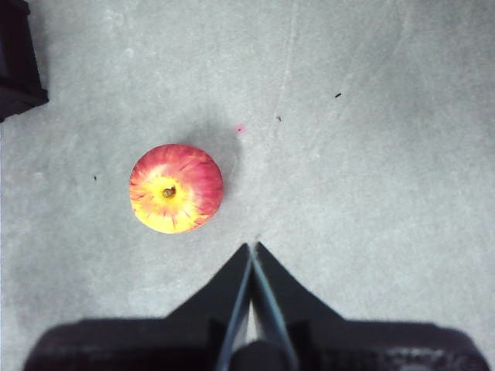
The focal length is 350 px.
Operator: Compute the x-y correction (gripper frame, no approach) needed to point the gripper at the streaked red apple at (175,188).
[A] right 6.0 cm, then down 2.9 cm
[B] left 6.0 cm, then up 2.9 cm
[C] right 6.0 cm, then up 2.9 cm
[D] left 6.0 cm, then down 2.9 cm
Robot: [D]
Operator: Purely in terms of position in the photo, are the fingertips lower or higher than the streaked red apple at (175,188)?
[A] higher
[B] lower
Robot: [B]
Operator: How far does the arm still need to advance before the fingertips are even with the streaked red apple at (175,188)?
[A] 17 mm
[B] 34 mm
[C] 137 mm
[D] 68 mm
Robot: [C]
